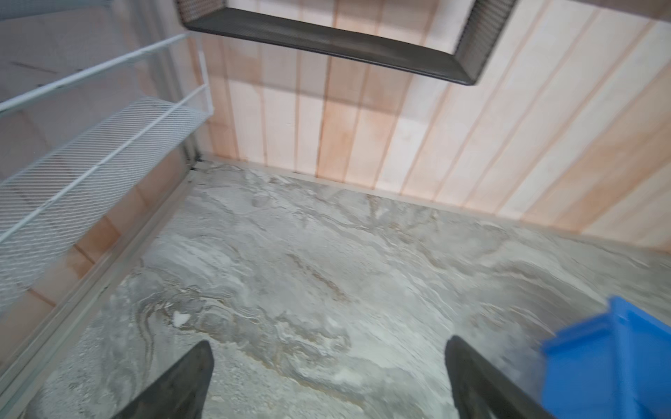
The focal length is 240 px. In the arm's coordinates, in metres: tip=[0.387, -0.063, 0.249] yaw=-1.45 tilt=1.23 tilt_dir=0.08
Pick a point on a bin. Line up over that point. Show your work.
Bin: at (598, 362)
Where the gripper would land: (303, 413)
Gap right in the image ≈ 0.321 m
Gap up in the image ≈ 0.035 m
Image right, in the arm's axes = (cos(yaw), sin(yaw)) = (cos(-1.45), sin(-1.45)) = (0.121, -0.993)
Image up, in the arm's axes = (-sin(yaw), cos(yaw)) = (0.993, 0.121)
Move = gap right · image right + gap up · image up = 0.321 · (0.121, -0.993) + 0.035 · (0.993, 0.121) = (0.074, -0.315) m
New position = tip + move = (0.387, -0.063) + (0.074, -0.315) = (0.461, -0.378) m
Distance to move = √(0.074² + (-0.315)²) = 0.324 m
Lined up to begin with (within 0.02 m)? 0.324 ≥ 0.02, so no
